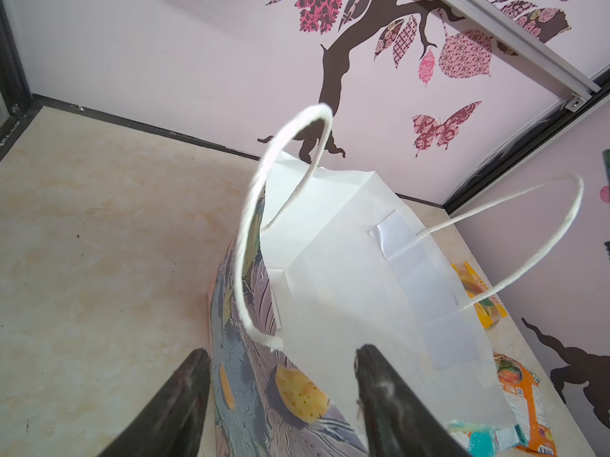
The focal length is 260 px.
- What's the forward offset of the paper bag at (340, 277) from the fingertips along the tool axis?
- about 173mm
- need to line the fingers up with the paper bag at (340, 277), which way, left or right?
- right
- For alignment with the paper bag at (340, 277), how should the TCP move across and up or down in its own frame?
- right 71mm, down 102mm
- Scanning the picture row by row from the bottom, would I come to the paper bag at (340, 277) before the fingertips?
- no
